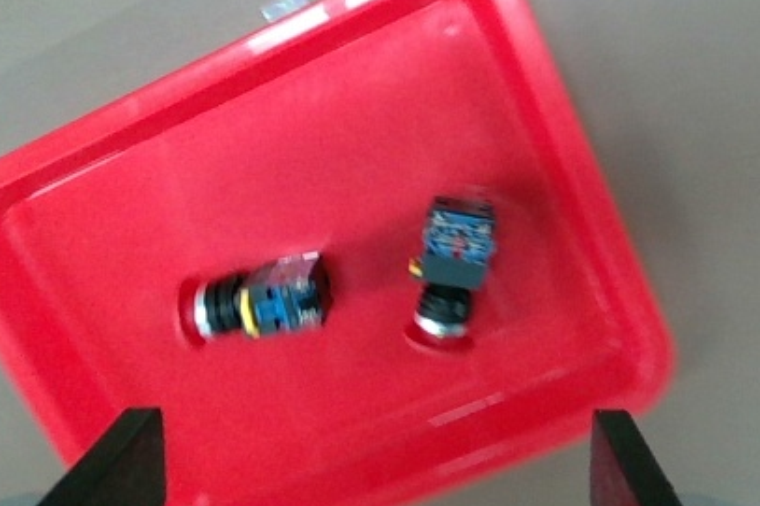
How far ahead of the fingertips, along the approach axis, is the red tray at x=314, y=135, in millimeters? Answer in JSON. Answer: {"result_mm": 222}
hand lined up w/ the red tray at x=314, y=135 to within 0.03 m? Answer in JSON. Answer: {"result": false}
